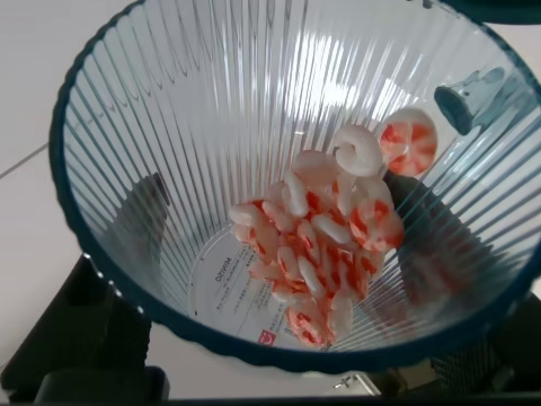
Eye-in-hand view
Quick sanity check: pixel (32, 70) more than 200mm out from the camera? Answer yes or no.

yes

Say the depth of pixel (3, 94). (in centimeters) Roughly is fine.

It's about 34cm away.

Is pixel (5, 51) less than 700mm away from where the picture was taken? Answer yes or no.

yes

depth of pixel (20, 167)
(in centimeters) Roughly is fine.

Roughly 40cm from the viewpoint.

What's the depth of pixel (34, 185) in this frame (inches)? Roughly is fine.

Around 16in.

